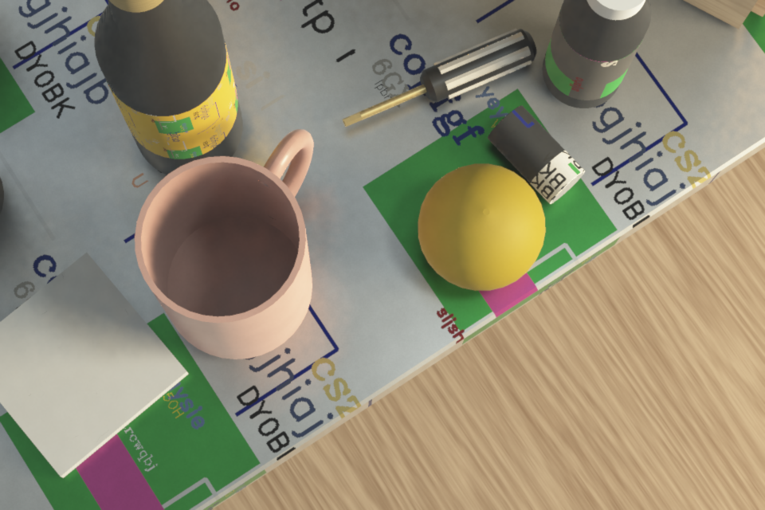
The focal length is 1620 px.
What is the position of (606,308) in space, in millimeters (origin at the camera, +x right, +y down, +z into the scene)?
(247, 60, 1790)

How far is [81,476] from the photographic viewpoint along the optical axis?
0.850 meters

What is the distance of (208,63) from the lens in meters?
0.748

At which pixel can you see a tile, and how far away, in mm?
[80, 365], 853 mm

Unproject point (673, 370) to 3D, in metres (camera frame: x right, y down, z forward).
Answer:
(0.320, 0.127, 1.777)

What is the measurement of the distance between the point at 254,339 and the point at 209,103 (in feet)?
0.398

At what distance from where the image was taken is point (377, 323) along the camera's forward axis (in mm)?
870

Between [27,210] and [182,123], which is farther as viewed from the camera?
[27,210]

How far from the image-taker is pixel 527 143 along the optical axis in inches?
34.09

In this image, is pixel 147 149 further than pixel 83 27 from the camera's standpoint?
No

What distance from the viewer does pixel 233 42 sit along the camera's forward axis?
0.902 m

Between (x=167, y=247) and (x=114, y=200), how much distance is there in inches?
2.22

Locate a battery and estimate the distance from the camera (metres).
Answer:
[535, 154], 0.865 metres

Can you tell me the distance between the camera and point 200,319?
0.754 m

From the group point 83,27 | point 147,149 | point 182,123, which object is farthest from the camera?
point 83,27

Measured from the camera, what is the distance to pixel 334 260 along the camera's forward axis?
877 millimetres

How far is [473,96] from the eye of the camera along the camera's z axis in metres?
0.898

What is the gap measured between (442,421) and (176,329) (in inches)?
36.27

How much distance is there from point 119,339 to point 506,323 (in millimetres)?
969
